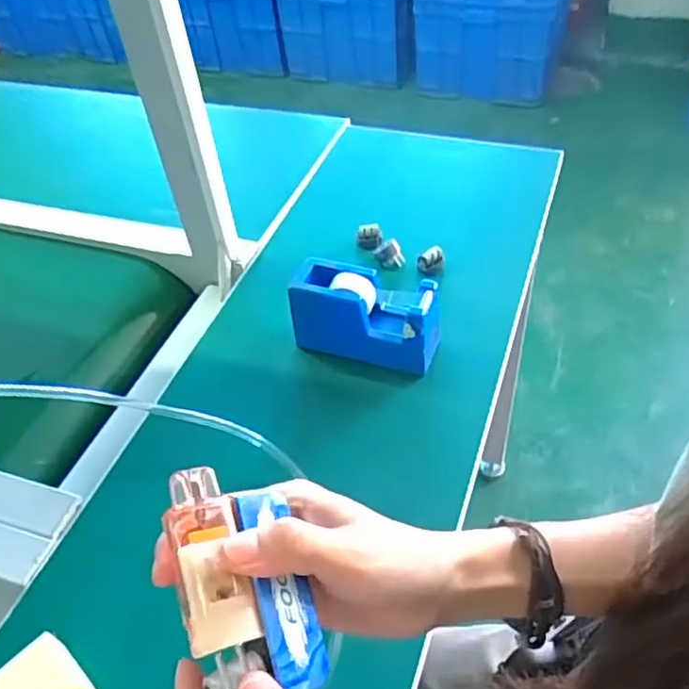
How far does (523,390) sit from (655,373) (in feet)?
0.986

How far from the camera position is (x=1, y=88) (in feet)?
3.644

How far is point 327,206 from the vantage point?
960mm

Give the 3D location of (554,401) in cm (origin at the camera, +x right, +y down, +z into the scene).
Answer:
(48.9, 13.4, 149.4)

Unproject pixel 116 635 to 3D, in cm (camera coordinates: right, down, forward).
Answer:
(-16.0, 20.6, 45.8)

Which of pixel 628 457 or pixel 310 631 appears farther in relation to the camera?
pixel 628 457

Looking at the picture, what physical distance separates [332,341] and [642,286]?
1.343 meters

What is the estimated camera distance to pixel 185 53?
0.568m

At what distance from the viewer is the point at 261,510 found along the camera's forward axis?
0.262 meters

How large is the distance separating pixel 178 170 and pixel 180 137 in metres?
0.043

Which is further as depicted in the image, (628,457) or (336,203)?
(628,457)

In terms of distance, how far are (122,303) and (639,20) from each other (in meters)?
2.275

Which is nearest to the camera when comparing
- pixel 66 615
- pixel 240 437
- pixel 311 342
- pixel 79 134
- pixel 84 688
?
pixel 84 688

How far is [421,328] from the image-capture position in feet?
1.845

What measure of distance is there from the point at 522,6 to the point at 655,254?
1.156 meters

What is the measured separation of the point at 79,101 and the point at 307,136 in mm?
383

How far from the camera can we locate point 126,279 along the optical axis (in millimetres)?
777

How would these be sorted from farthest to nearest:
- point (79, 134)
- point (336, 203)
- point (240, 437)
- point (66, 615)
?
1. point (79, 134)
2. point (336, 203)
3. point (240, 437)
4. point (66, 615)

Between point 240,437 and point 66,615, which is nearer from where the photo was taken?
point 66,615

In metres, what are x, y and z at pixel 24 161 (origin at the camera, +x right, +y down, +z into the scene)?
(-0.503, -0.285, 1.078)

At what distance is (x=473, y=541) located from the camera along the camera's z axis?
1.011 feet

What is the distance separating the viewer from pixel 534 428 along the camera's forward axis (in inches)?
56.13

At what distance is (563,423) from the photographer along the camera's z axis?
1.426 meters
